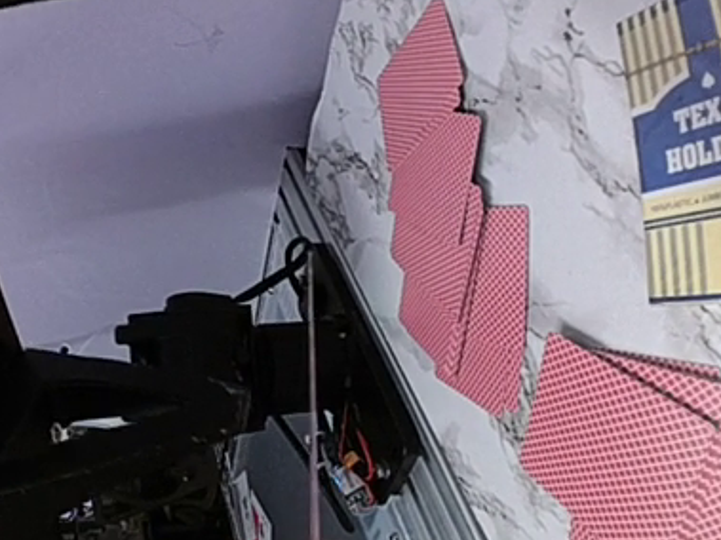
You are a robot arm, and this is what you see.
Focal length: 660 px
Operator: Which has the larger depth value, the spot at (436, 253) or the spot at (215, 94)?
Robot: The spot at (215, 94).
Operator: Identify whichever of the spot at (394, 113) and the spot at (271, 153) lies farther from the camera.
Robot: Probably the spot at (271, 153).
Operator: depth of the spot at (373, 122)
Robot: About 414 mm from the camera.
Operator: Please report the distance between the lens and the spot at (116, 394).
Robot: The camera is 159 mm from the spot at (116, 394).
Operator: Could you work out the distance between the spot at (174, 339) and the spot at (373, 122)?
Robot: The distance is about 184 mm.
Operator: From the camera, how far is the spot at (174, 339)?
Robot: 374 mm or so.
